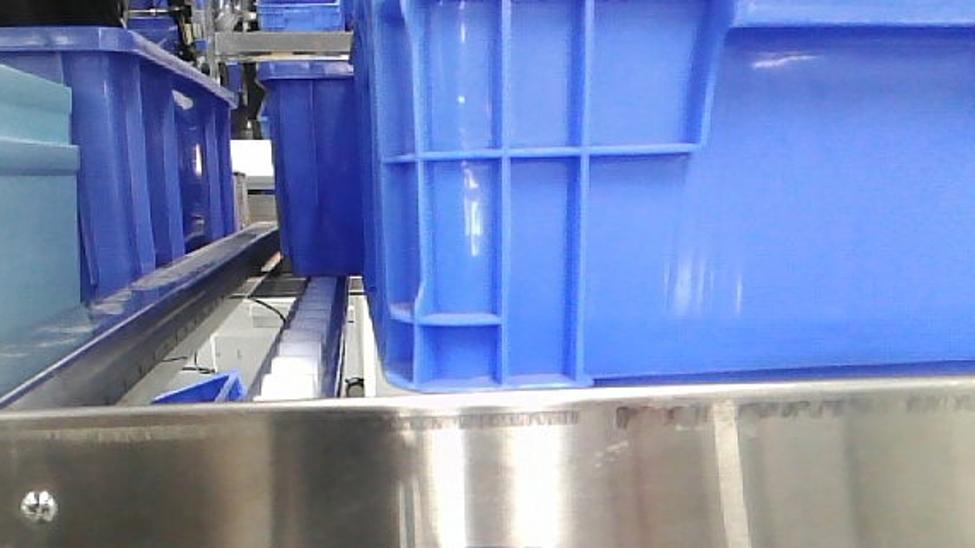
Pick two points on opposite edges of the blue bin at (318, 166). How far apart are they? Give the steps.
Actual size ≈ 17.1 cm
Opposite edges: (304, 61), (333, 276)
Size in the image = √((333 - 304)² + (276 - 61)²) = 217 px
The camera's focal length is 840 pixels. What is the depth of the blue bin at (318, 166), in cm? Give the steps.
Distance = focal length · actual size / size in the image = 840 · 17.1 / 217 = 66.2 cm
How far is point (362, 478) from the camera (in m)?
0.24
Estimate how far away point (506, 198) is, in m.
0.28
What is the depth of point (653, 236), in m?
0.29
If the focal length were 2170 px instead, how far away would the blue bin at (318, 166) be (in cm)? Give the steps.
Distance = focal length · actual size / size in the image = 2170 · 17.1 / 217 = 171.0 cm
